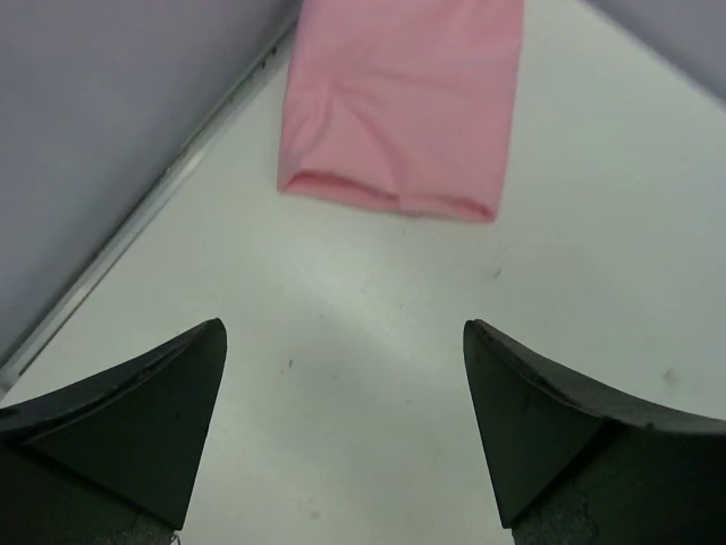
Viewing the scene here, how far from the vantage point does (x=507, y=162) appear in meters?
0.432

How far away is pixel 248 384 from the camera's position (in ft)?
1.332

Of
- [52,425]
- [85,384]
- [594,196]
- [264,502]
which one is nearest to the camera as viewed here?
[52,425]

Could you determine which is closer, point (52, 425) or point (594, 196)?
point (52, 425)

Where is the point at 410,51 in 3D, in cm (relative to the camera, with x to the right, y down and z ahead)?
(4.7, -21.3, 41.9)

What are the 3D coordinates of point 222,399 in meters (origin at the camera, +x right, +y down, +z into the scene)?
(-0.125, 0.110, 0.404)

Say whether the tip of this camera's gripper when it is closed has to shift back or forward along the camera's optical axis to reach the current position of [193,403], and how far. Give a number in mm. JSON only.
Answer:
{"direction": "back", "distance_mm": 28}

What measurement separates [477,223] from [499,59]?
165 millimetres

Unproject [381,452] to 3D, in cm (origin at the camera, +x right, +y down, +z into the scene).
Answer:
(1.9, 15.8, 40.3)

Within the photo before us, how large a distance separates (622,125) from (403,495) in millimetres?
415

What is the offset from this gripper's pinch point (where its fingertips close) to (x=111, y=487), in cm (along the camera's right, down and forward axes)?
(-4.2, 2.2, -6.7)

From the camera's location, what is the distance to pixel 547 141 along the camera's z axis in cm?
43.6

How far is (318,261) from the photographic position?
16.46 inches

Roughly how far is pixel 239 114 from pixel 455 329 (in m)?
0.293

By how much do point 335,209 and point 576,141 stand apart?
248mm

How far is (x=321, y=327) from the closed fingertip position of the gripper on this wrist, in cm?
26.6

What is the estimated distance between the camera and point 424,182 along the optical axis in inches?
16.04

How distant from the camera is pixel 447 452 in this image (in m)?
0.404

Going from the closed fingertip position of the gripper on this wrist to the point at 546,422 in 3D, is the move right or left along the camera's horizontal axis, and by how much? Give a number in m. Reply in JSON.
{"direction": "right", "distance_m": 0.041}

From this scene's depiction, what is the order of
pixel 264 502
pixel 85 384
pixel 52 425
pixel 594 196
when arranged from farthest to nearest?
1. pixel 594 196
2. pixel 264 502
3. pixel 85 384
4. pixel 52 425

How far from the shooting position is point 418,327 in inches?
16.31

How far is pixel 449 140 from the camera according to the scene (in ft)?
1.361

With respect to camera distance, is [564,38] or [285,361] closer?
[285,361]

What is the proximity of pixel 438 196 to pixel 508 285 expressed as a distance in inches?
4.19

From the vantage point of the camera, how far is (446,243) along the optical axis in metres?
0.423

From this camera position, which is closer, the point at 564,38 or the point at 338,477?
the point at 338,477

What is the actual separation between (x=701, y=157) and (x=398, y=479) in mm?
431
